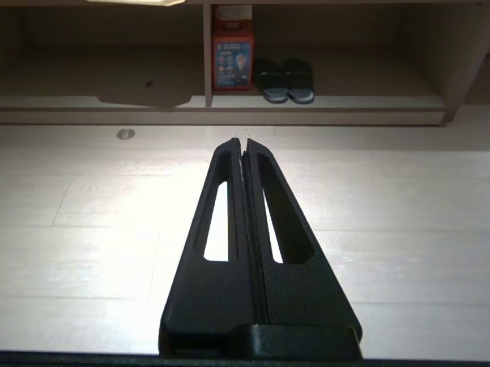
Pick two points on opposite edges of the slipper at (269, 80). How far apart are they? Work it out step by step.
True size ≈ 11.2 cm
Edge pixels: (254, 83), (285, 78)
Apparent size = sqrt((285 - 254)^2 + (83 - 78)^2) = 31 px
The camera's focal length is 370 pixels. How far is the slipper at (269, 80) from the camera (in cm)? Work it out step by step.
Depth = focal length * true size / apparent size = 370 * 11.2 / 31 = 133.7 cm
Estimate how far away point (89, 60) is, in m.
1.48
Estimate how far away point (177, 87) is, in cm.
131.7
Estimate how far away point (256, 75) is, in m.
1.31
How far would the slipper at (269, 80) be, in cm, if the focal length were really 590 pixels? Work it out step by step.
Depth = focal length * true size / apparent size = 590 * 11.2 / 31 = 213.2 cm
